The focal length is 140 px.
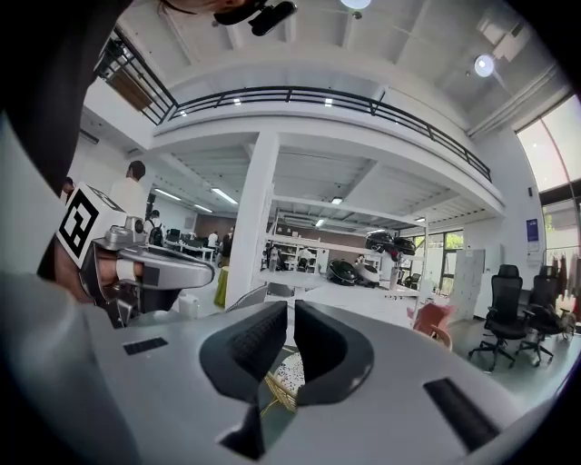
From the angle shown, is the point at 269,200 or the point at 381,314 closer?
the point at 381,314

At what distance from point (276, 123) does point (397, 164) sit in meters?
1.596

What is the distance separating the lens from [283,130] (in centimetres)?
132.4

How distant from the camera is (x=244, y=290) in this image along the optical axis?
47.87 inches

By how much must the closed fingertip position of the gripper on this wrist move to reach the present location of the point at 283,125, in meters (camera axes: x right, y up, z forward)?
(-0.089, 1.268, 1.221)

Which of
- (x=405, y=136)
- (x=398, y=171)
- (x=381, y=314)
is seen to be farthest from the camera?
(x=398, y=171)

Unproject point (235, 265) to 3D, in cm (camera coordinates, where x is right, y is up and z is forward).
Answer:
(-54.0, -31.9, 123.3)

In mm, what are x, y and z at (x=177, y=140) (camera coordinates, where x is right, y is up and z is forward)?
(-1671, 1343, 1416)

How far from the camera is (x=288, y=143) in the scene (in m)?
1.493

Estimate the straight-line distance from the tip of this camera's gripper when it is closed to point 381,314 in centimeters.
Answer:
86.9

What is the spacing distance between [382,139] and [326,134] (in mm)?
697

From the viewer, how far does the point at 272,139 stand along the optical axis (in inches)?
52.12

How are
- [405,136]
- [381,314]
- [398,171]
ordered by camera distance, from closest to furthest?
[381,314] → [405,136] → [398,171]

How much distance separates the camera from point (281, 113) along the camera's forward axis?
1290 mm

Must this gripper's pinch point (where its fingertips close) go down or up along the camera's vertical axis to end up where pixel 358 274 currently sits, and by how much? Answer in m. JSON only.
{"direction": "down", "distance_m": 0.415}

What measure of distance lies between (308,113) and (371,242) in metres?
1.630

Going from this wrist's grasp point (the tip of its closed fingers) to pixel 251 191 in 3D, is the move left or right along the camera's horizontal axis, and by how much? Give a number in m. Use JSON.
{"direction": "left", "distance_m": 0.388}

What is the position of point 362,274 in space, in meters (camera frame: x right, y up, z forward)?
(0.773, -0.466, 1.369)

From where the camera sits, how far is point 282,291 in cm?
200.2

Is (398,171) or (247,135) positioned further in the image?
(398,171)

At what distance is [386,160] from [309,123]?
105.3cm

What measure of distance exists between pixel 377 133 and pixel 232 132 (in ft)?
5.690

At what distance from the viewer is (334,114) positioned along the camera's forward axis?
122.8cm

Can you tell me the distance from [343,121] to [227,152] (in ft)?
6.215

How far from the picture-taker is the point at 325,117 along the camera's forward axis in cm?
127.3

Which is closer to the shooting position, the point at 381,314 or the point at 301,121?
the point at 381,314

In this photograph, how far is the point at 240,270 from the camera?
4.033 ft
